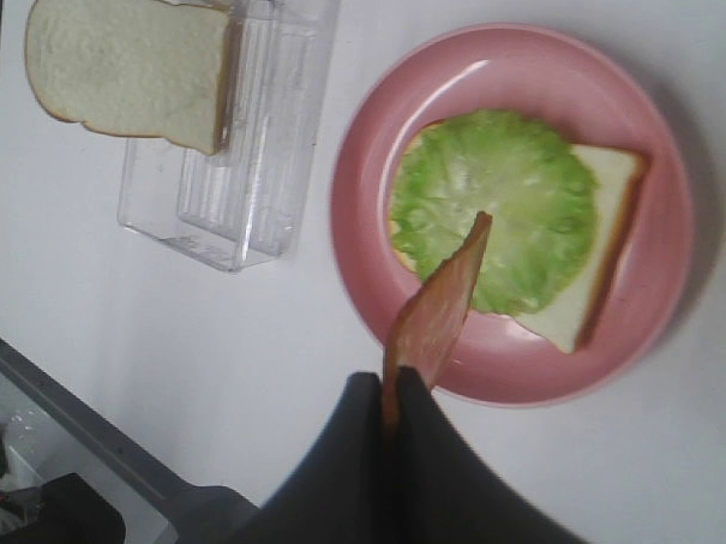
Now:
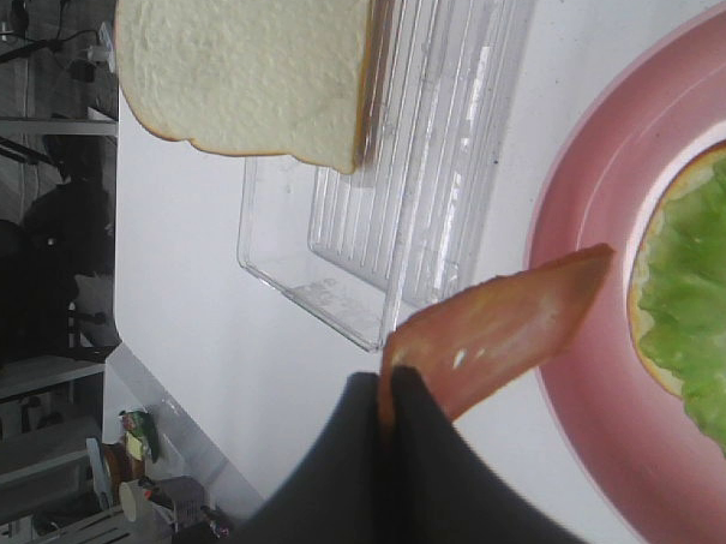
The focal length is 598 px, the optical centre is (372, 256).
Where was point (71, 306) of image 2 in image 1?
out of view
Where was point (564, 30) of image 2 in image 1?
[351, 59]
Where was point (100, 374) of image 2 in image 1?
out of view
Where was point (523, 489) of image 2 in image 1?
[336, 367]
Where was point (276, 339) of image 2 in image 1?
[147, 296]
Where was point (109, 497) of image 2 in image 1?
out of view
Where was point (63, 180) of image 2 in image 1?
out of view
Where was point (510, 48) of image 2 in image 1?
[320, 69]
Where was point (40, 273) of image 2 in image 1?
out of view
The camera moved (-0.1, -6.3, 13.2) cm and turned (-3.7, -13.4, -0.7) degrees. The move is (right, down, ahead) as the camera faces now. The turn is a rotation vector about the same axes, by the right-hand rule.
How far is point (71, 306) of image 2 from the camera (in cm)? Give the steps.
Match in image 1: out of view, so can't triangulate
Depth by eye ~ 278.2 cm
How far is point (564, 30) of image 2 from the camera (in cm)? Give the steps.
Match in image 1: (351, 59)
Lens distortion: small
Corrected for the turn = (351, 59) rotated by (3.7, 13.4, 0.7) degrees = (497, 11)
Shift in x = 497 - 564 = -67 px
Pixels from centre = 497 - 372 = 125 px
Depth = (focal length * move right - pixels from centre * move ahead) / shift = (598 * (-0.1) - 125 * 13.2) / (-67) = (-59.8 - 1650) / (-67) = -1709.8 / (-67) = 25.5 cm
